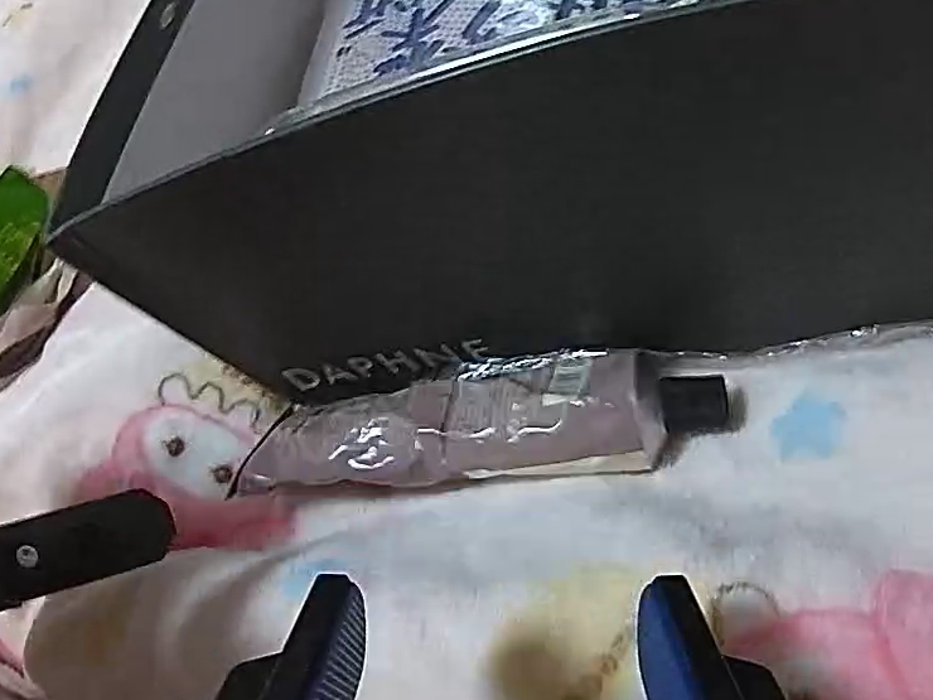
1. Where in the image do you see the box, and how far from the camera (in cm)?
(x=700, y=197), 14.1 cm
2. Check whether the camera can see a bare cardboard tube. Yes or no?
No.
